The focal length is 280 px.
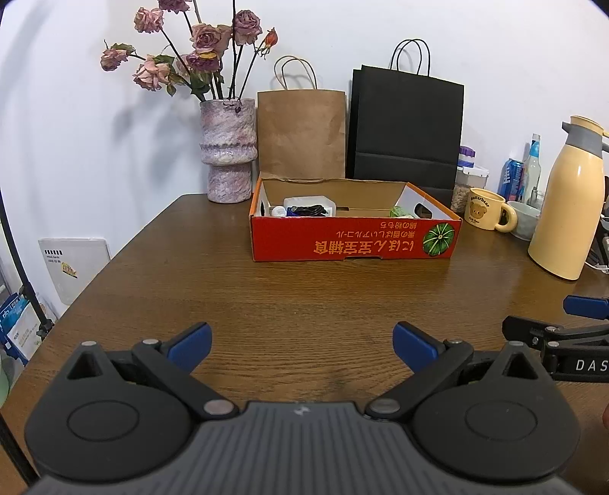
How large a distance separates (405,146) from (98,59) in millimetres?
900

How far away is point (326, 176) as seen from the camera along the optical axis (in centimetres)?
63.7

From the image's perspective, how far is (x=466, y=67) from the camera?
554 mm

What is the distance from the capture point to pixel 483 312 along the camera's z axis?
311mm

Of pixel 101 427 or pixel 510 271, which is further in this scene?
pixel 510 271

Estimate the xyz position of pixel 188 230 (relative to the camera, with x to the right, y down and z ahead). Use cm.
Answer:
(-21.5, -4.5, 50.5)

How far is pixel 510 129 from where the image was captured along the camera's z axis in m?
0.626

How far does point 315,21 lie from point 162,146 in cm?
51.9

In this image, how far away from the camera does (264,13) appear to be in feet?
1.666

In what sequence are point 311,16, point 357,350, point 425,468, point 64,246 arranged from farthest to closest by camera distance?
point 64,246
point 311,16
point 357,350
point 425,468

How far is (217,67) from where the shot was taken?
1.449 ft

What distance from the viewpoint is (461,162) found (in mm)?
589

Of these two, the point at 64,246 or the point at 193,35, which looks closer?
the point at 193,35

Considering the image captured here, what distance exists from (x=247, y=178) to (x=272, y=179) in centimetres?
9.8

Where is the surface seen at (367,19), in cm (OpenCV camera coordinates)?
(15.8, -58.1, 51.4)

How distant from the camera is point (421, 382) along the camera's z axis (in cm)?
7.0

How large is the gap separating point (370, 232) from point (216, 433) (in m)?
0.372

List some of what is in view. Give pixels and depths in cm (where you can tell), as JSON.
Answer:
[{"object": "wooden table", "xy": [304, 297], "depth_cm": 34.0}, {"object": "red cardboard box", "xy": [354, 240], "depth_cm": 40.1}, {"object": "white block", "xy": [308, 202]}, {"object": "brown paper bag", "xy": [300, 133], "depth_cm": 60.7}, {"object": "black paper bag", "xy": [407, 130], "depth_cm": 55.4}]
